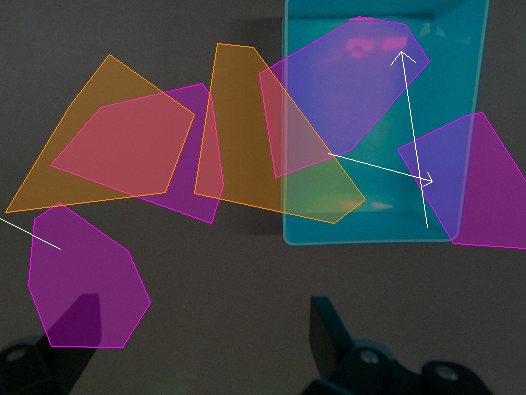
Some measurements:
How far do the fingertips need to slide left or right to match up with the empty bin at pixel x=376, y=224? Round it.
About 9 in right.
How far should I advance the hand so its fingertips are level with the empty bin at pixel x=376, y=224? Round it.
Estimated 14 in.
